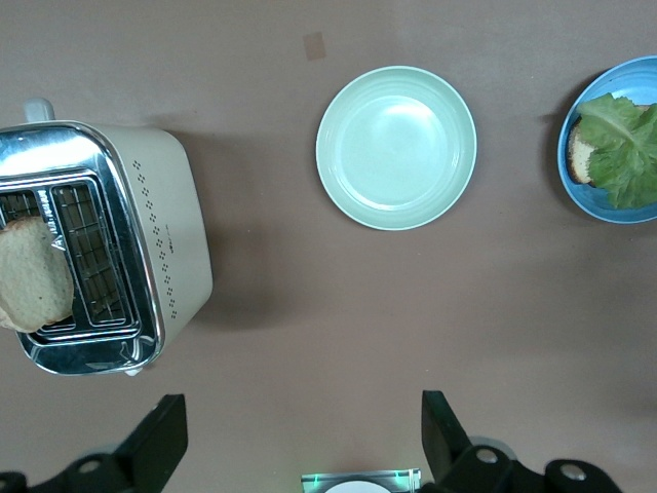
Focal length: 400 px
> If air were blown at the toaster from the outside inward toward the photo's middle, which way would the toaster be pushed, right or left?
Right.
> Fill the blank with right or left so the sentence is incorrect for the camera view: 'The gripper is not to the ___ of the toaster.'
Right.
